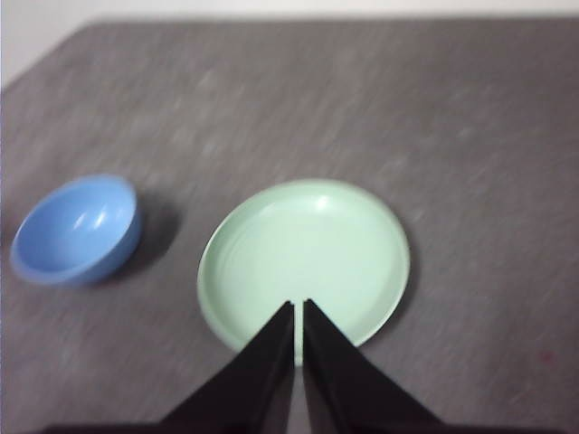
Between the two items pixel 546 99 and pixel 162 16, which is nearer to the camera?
pixel 546 99

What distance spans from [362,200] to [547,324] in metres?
0.194

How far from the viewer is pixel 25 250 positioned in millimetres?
436

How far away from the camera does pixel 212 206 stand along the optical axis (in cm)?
48.7

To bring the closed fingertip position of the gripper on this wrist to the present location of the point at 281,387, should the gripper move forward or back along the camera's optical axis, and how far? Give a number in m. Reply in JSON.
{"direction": "back", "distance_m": 0.032}

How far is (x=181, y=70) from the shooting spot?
0.694 meters

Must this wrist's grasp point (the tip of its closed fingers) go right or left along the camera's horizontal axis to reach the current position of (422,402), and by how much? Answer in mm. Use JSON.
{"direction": "right", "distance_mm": 96}

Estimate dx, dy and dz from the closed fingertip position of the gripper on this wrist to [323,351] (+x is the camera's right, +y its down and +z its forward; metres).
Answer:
(0.005, 0.000, -0.034)

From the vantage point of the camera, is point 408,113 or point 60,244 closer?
point 60,244

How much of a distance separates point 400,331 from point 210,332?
17.5cm

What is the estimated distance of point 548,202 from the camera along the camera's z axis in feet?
1.328

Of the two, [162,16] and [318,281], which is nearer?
[318,281]

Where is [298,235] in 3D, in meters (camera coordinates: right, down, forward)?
(0.001, 0.021, 0.434)

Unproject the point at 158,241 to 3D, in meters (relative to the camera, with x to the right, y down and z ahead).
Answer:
(-0.159, 0.030, 0.470)

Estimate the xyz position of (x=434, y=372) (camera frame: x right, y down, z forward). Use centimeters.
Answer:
(11.0, 12.6, 32.8)

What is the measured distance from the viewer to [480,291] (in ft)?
1.189

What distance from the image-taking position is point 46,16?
861 mm

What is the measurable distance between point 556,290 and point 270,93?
17.31 inches

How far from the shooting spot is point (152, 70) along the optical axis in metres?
0.714

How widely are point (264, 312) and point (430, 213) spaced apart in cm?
19.6

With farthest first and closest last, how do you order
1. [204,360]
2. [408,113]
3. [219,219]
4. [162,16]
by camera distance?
[162,16] → [408,113] → [219,219] → [204,360]

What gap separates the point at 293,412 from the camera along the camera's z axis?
1.082ft

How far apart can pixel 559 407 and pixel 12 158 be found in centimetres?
74.6

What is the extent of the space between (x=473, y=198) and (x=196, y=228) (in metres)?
0.304

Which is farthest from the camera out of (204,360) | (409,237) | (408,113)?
(408,113)

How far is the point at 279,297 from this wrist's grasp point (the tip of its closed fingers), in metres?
0.275

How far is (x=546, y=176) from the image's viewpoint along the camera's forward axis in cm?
42.4
